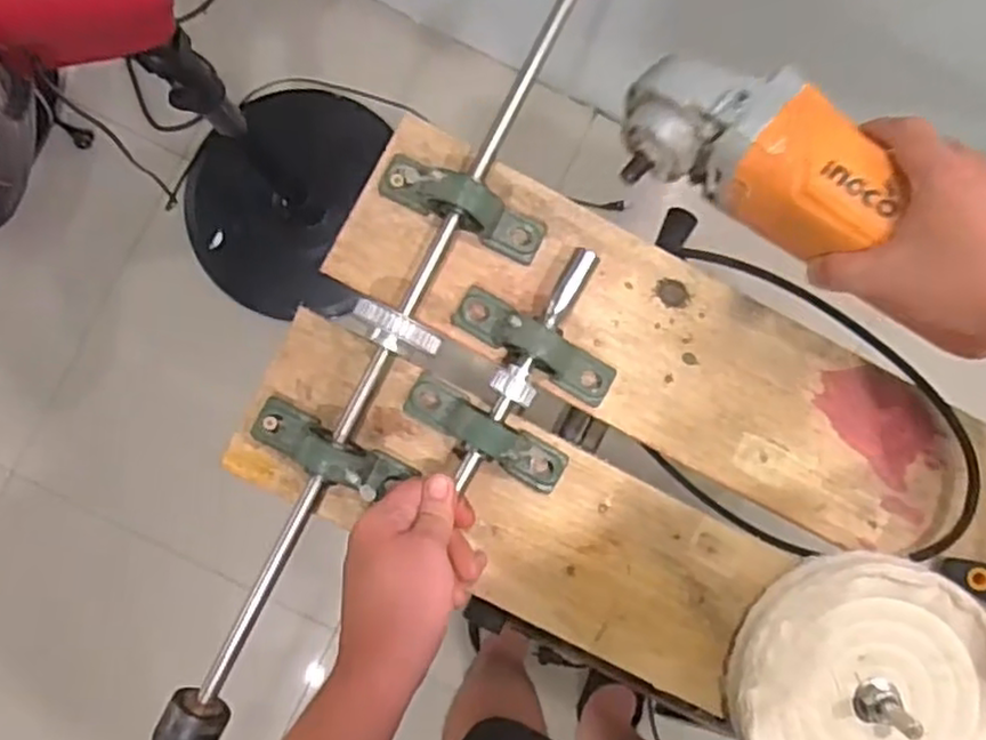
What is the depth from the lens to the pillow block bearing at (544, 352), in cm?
55.1
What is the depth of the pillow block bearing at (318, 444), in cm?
54.1
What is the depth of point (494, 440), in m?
0.531
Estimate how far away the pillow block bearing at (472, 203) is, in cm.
55.5
